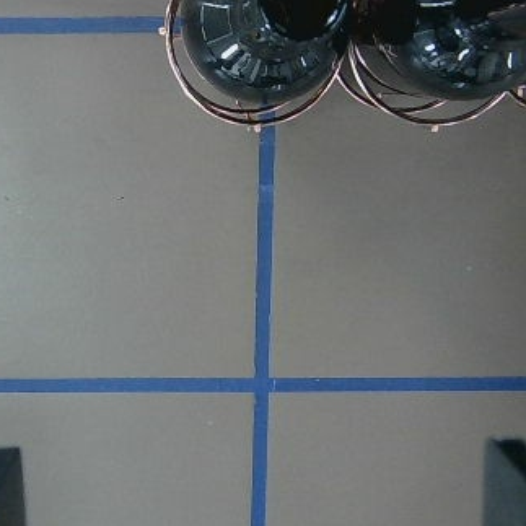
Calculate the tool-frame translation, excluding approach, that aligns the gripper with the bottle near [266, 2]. 0.9 centimetres to the right, then 10.4 centimetres up
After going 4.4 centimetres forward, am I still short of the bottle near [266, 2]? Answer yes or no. yes
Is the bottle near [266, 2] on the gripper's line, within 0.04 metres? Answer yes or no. no
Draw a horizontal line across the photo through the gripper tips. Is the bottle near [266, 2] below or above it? above
